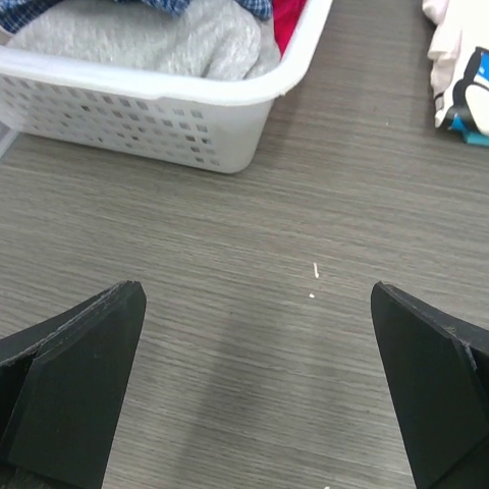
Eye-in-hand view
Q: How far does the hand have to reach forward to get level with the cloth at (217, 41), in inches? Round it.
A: ~6 in.
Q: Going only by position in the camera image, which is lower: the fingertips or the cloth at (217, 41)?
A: The fingertips.
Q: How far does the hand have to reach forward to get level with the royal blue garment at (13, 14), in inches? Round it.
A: ~6 in.
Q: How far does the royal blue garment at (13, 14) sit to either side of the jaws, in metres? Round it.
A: 0.13 m left.
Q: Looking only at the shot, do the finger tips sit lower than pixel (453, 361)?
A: No.
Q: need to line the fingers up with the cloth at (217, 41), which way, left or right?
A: Left.
